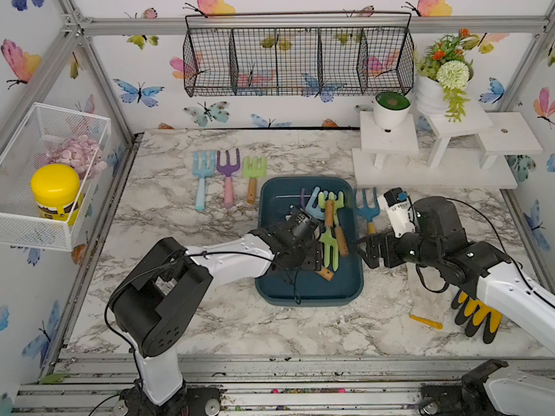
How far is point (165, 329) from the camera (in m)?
0.465
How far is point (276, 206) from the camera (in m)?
1.061
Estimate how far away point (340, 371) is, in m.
0.821
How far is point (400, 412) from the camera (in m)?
0.755
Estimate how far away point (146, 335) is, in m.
0.466
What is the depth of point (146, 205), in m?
1.075
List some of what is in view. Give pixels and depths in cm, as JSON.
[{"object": "purple rake pink handle", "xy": [228, 184], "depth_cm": 110.2}, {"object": "teal fork yellow handle", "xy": [367, 211], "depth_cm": 105.9}, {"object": "aluminium base rail", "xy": [334, 396], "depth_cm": 77.9}, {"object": "white tiered display stand", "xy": [461, 164], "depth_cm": 113.2}]
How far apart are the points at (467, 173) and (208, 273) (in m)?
0.892
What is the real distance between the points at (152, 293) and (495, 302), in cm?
48.3
